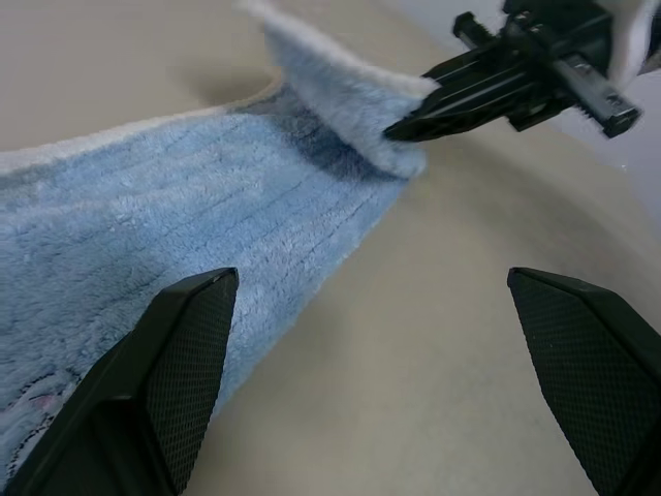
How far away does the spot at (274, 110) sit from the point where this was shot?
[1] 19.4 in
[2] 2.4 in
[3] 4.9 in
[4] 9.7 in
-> 4
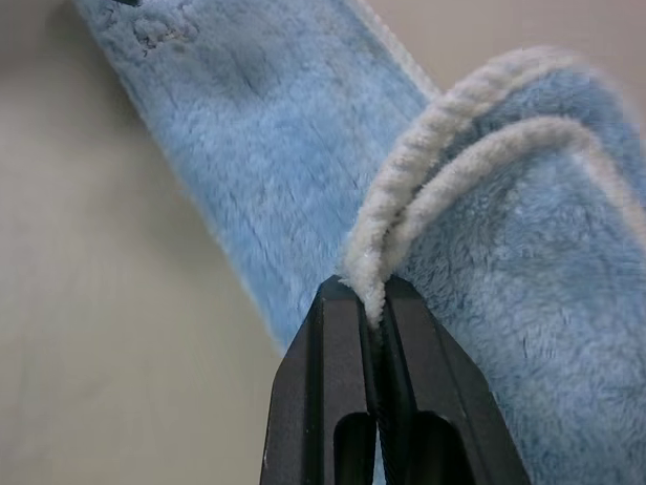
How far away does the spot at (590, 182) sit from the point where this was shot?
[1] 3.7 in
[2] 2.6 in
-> 1
